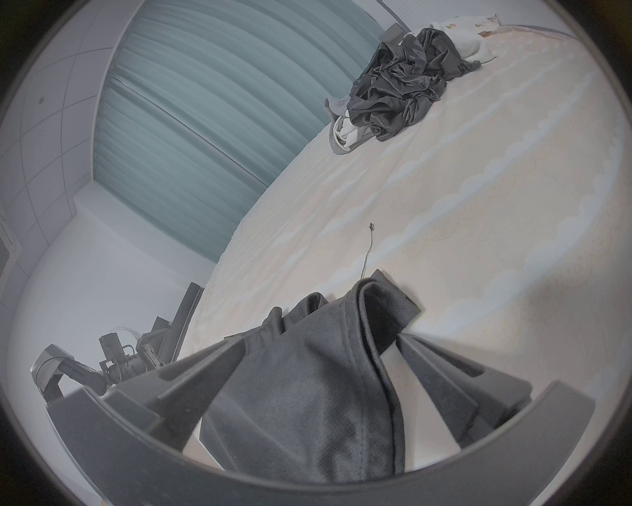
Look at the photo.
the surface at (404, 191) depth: 0.15 m
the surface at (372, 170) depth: 0.22 m
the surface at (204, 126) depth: 1.15 m
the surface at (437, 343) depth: 0.08 m
